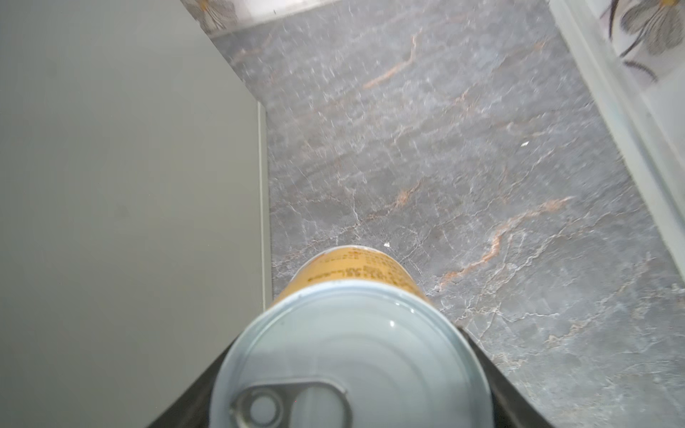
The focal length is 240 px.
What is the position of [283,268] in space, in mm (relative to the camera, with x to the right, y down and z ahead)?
(-86, 74, 304)

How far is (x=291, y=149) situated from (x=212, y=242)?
0.574 feet

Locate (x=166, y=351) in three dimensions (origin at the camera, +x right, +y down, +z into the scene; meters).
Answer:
(-0.119, 0.088, 0.156)

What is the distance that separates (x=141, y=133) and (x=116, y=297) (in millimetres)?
100

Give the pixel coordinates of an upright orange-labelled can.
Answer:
[352,270]

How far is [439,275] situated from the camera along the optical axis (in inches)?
10.74

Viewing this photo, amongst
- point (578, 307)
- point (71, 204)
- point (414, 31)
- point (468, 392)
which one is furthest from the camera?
point (414, 31)

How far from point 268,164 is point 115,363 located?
25.8 cm

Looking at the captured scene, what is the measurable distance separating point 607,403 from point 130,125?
0.442m

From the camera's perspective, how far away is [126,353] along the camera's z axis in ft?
0.435

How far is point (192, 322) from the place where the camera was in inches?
7.07

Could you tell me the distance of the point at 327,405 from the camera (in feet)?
0.201

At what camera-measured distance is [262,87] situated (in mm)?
387

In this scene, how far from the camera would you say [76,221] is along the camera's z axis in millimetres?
121

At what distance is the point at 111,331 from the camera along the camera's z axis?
0.418 ft

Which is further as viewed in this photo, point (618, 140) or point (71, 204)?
point (618, 140)

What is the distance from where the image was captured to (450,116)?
12.65 inches

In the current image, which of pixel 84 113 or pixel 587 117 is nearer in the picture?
pixel 84 113
